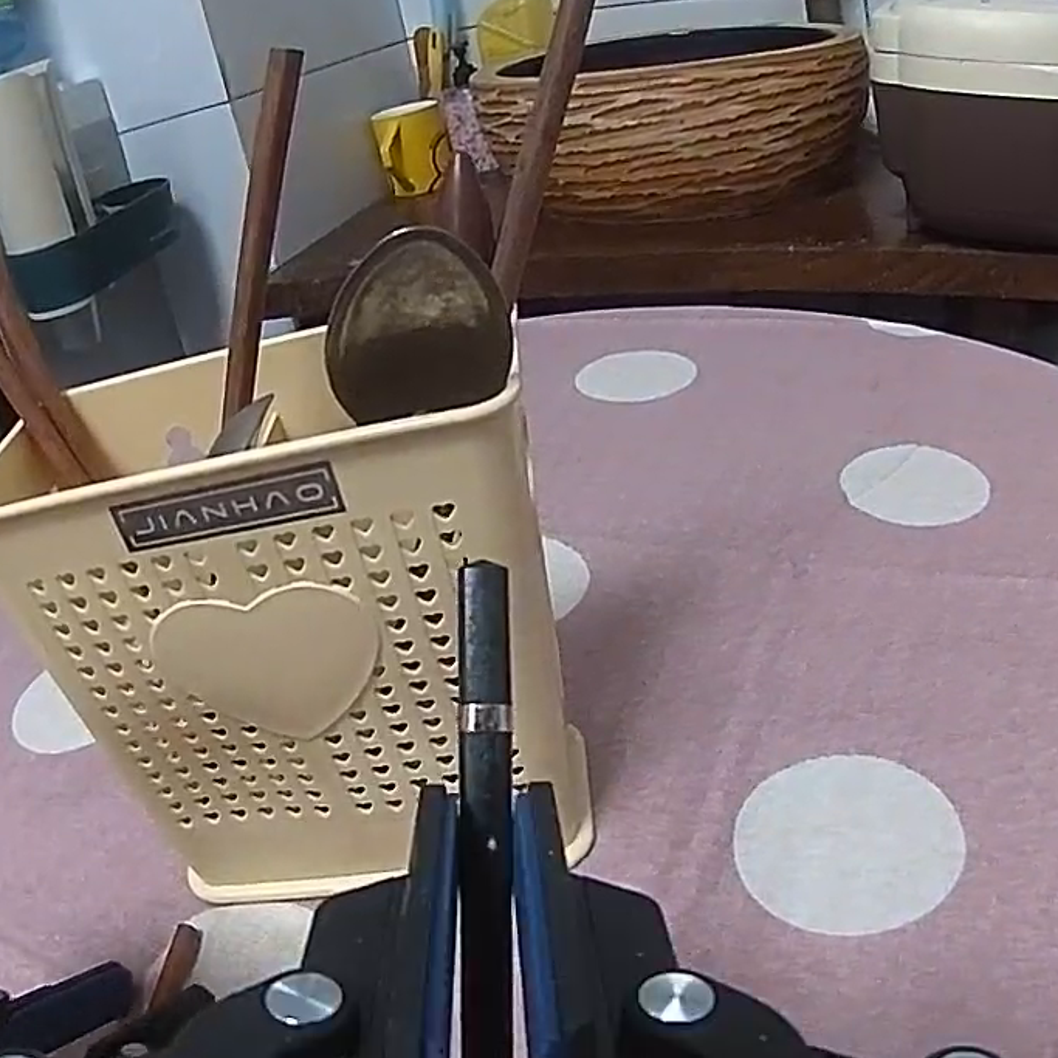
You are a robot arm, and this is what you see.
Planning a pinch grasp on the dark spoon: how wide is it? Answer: 3.6 cm or so.
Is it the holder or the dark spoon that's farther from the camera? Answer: The holder is more distant.
